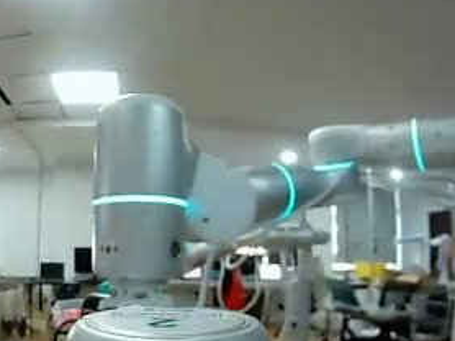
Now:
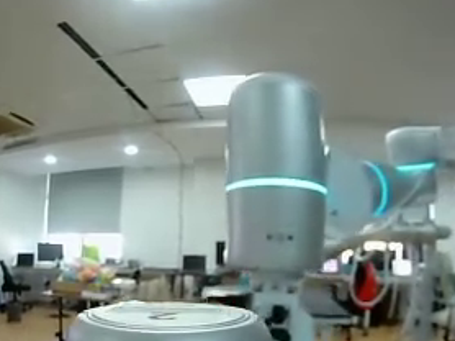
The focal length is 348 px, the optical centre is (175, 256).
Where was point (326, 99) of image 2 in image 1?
[199, 101]
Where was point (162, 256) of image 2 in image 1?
[20, 264]
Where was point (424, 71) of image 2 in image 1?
[308, 77]
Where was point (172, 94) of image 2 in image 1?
[37, 89]
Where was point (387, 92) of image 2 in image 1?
[264, 97]
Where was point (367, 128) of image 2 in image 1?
[238, 134]
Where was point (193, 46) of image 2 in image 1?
[66, 37]
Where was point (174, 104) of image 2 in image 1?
[38, 100]
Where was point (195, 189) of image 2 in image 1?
[54, 192]
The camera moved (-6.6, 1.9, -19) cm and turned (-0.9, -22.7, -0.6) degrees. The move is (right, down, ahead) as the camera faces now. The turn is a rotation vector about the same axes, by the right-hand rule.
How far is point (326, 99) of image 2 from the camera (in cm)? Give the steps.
Same point in image 1: (199, 101)
Lens distortion: too large to triangulate
Depth ≈ 311.2 cm
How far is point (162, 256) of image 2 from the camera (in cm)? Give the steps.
Same point in image 1: (20, 264)
Lens distortion: too large to triangulate
Depth ≈ 538.9 cm
